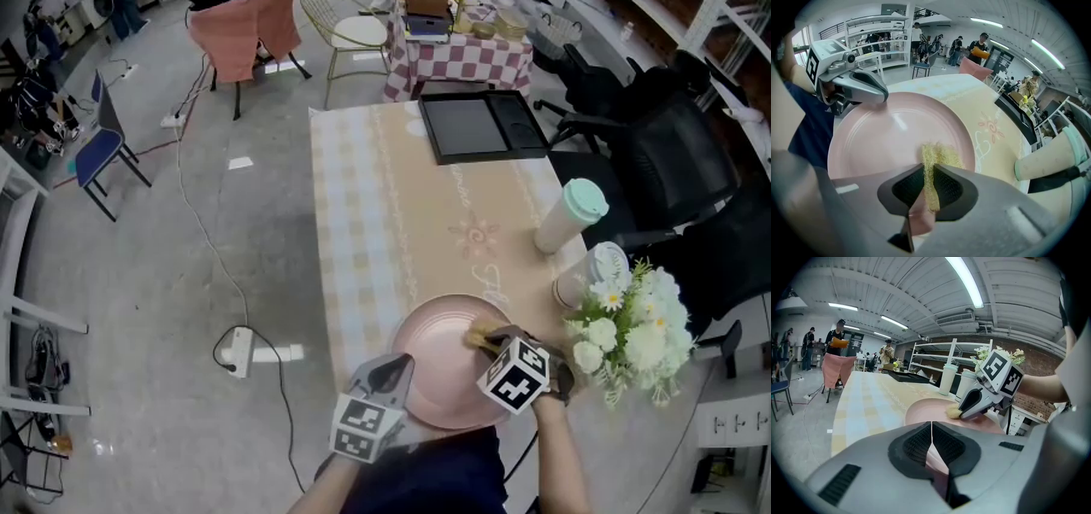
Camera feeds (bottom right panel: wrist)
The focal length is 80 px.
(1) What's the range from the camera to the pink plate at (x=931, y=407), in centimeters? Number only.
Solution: 24.2
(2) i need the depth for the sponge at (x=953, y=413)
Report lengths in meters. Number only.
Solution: 0.210
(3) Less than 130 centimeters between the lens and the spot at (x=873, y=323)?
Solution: No.
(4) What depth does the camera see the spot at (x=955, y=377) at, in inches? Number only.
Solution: 52.9
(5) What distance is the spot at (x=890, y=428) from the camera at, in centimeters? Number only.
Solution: 12.7
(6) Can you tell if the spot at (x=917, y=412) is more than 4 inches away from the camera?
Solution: Yes.
